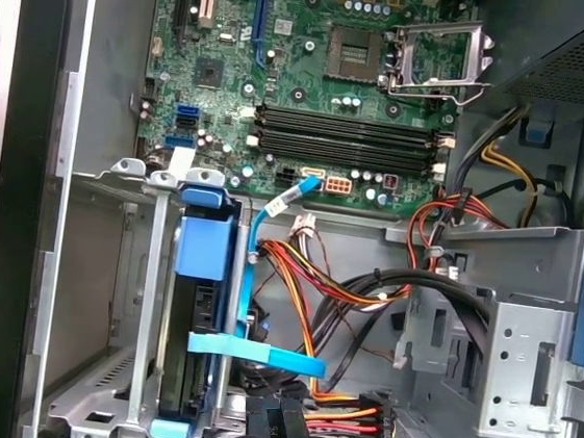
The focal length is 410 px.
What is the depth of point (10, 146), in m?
0.168
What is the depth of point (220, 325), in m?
0.192
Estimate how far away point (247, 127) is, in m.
0.324
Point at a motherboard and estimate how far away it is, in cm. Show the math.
Location: (271, 85)
Endpoints: (148, 67), (455, 114)
Apparent size = √((455 - 148)² + (114 - 67)²) = 311 px
Actual size ≈ 24.7 cm
Distance = focal length × actual size / apparent size = 410 × 24.7 / 311 = 32.6 cm
